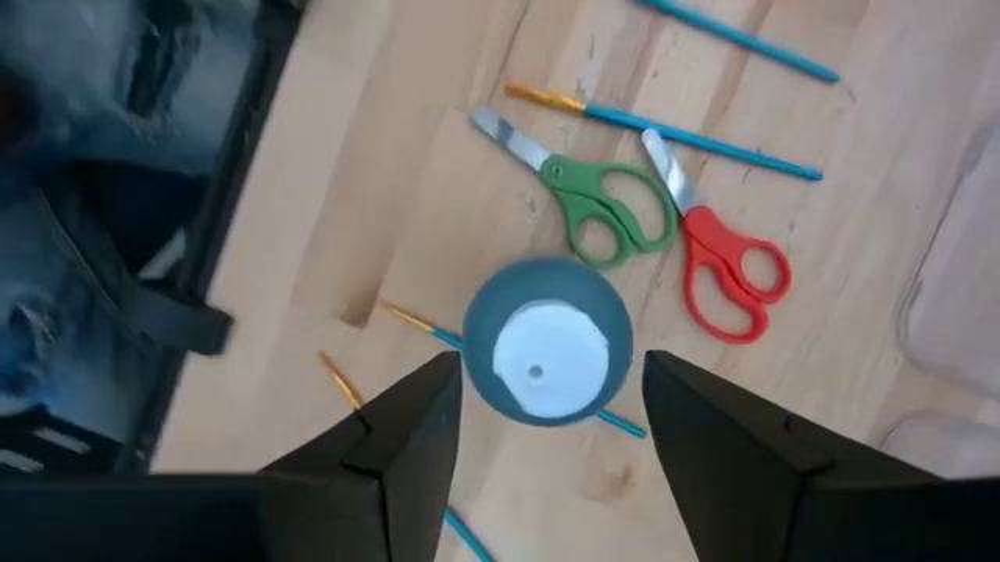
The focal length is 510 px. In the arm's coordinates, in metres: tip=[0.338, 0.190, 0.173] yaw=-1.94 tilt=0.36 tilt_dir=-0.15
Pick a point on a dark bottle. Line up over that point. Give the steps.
Dark bottle: pixel (546, 359)
Where the gripper would land: (551, 360)
Error right in the image ~ -0.001 m
Error up in the image ~ 0.000 m
Image right, in the arm's axes = (cos(yaw), sin(yaw)) = (cos(-1.94), sin(-1.94)) = (-0.361, -0.933)
Image up, in the arm's axes = (-sin(yaw), cos(yaw)) = (0.933, -0.361)
Move = error right * image right + error up * image up = -0.001 * (-0.361, -0.933) + 0.000 * (0.933, -0.361) = (0.000, 0.001) m
New position = tip + move = (0.338, 0.190) + (0.000, 0.001) = (0.338, 0.191) m
Distance to move = sqrt(0.000**2 + 0.001**2) = 0.001 m
Already lined up (within 0.02 m)? 0.001 < 0.02, so yes
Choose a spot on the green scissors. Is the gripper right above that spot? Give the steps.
Green scissors: pixel (602, 211)
Where the gripper would land: (551, 360)
Error right in the image ~ 0.028 m
Error up in the image ~ 0.055 m
Image right, in the arm's axes = (cos(yaw), sin(yaw)) = (cos(-1.94), sin(-1.94)) = (-0.361, -0.933)
Image up, in the arm's axes = (-sin(yaw), cos(yaw)) = (0.933, -0.361)
Move = error right * image right + error up * image up = 0.028 * (-0.361, -0.933) + 0.055 * (0.933, -0.361) = (0.041, -0.046) m
New position = tip + move = (0.338, 0.190) + (0.041, -0.046) = (0.379, 0.144) m
Distance to move = sqrt(0.041**2 + (-0.046)**2) = 0.062 m
Lined up (within 0.02 m)? 0.062 >= 0.02, so no
